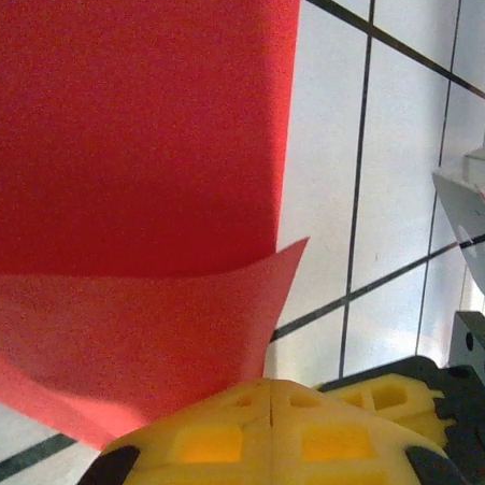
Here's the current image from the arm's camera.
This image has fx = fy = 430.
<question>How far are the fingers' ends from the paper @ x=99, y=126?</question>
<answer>roughly 66 millimeters</answer>
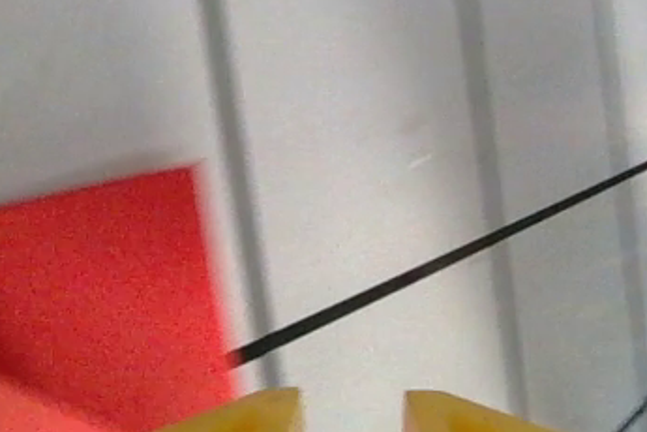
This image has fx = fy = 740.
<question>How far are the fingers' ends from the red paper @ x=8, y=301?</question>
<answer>roughly 67 millimeters</answer>
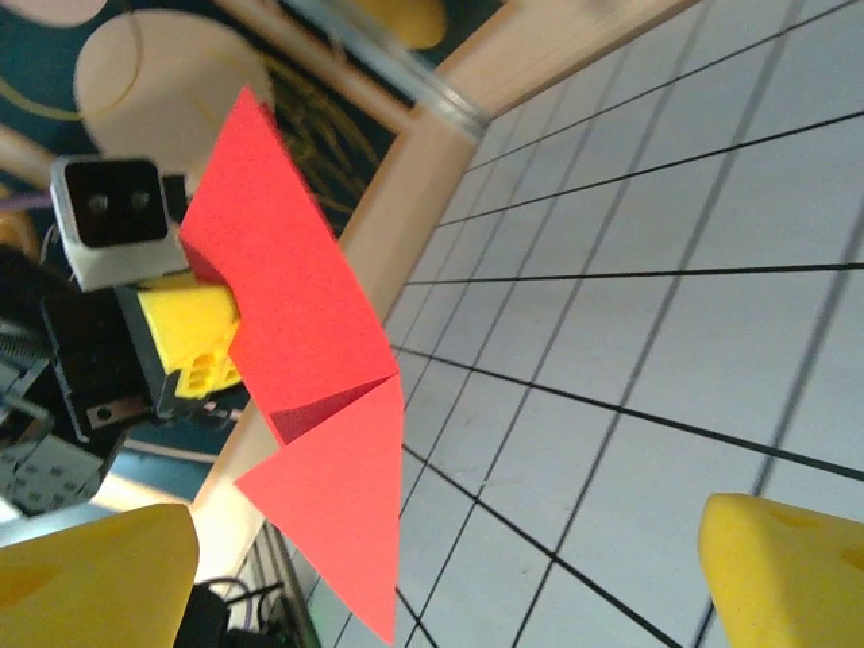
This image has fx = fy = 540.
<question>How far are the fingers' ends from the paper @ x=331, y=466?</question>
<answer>roughly 96 millimeters</answer>
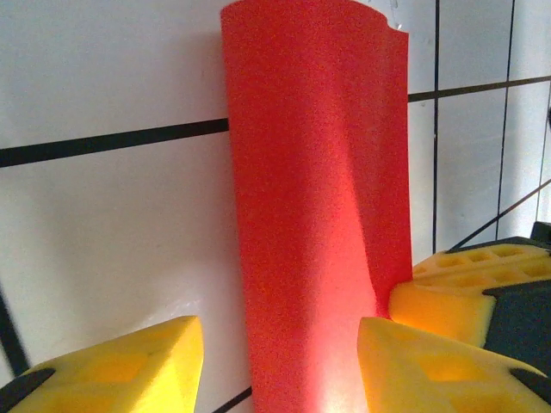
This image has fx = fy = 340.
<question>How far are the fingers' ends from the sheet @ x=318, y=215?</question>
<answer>roughly 35 millimeters</answer>
